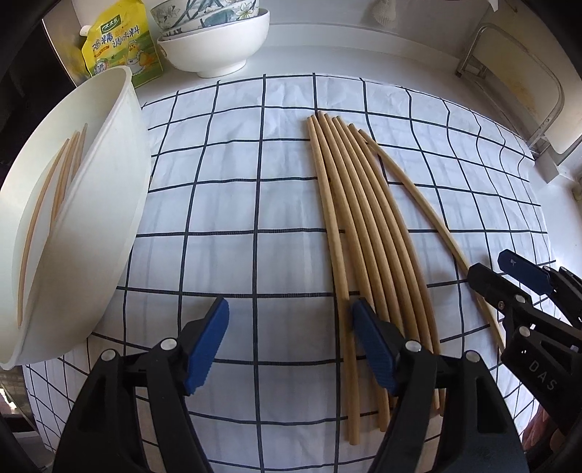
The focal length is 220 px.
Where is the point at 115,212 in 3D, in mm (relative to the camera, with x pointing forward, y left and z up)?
(96, 98, 18)

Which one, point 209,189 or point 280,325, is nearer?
point 280,325

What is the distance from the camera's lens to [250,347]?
113 mm

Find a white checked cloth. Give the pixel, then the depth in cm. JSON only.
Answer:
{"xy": [236, 204], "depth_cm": 14.2}

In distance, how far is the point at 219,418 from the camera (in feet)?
0.32

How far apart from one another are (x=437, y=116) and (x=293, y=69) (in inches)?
6.85

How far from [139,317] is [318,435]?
135 millimetres

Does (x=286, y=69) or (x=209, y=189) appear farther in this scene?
(x=286, y=69)

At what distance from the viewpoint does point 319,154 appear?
15.2 centimetres

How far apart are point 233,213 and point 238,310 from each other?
2.42 inches

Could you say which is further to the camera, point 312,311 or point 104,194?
point 312,311

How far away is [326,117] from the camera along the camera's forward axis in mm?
167

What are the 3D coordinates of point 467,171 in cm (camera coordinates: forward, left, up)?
(15.9, -17.3, 7.0)

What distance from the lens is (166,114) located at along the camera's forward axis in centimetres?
17.1

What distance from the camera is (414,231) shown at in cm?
13.8

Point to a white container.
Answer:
(91, 226)

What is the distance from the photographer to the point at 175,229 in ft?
0.45

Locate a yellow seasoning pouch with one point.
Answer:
(120, 47)

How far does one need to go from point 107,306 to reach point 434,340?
0.23 m

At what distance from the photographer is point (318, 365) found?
11.0 centimetres
